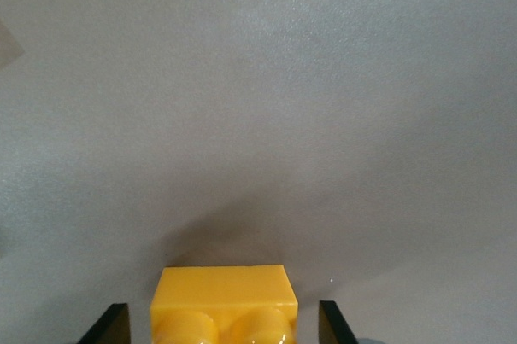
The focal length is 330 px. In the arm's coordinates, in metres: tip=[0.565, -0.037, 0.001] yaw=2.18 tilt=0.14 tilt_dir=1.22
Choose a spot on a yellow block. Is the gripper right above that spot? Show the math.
Yellow block: pixel (220, 317)
Spot straight below the gripper: (225, 309)
Gap right in the picture ≈ -0.003 m
Gap up in the picture ≈ 0.012 m, ignoring height (the point only appears below the landing spot because of the viewpoint)
Picture right, in the arm's axes = (cos(yaw), sin(yaw)) = (cos(2.18), sin(2.18)) = (-0.572, 0.820)
Picture up, in the arm's axes = (-sin(yaw), cos(yaw)) = (-0.820, -0.572)
Move = gap right * picture right + gap up * picture up = -0.003 * (-0.572, 0.820) + 0.012 * (-0.820, -0.572) = (-0.008, -0.009) m
Goal = tip + move = (0.565, -0.037) + (-0.008, -0.009) = (0.557, -0.046) m
Distance to move = sqrt((-0.008)^2 + (-0.009)^2) = 0.012 m
Lined up (within 0.02 m)? 0.012 < 0.02, so yes
